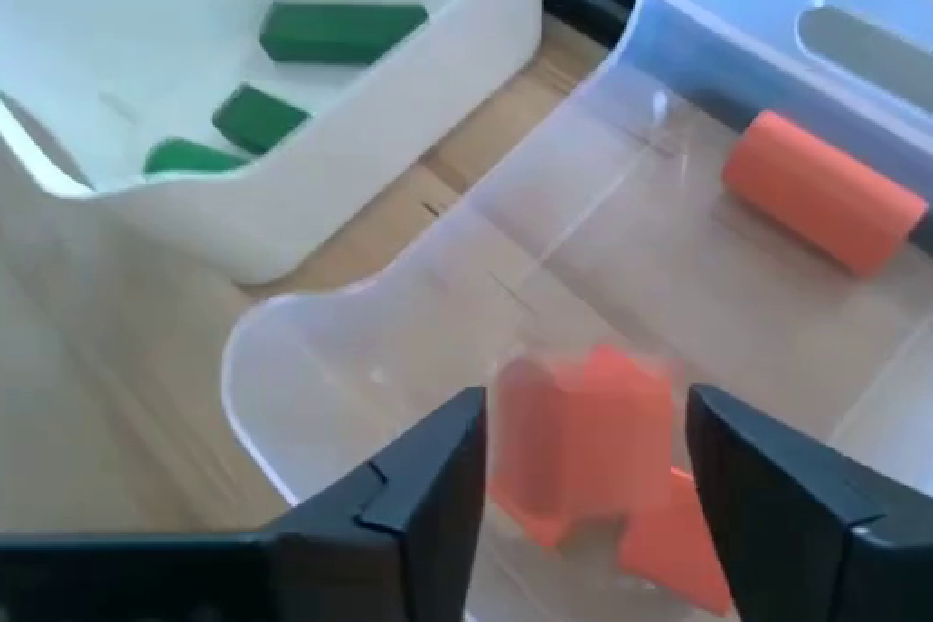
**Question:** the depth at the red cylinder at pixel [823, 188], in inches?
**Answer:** 7.6 inches

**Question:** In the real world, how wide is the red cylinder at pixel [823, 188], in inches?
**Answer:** 1.2 inches

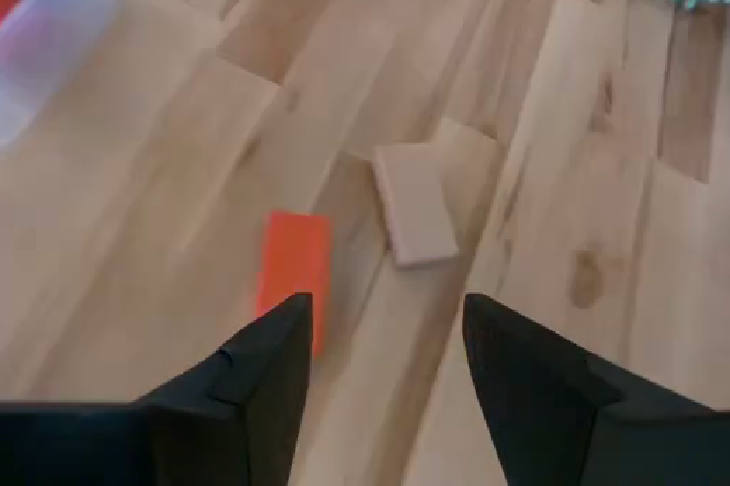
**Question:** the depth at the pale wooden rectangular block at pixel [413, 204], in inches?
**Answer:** 8.9 inches

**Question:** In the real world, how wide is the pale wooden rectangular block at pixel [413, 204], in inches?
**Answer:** 1.2 inches

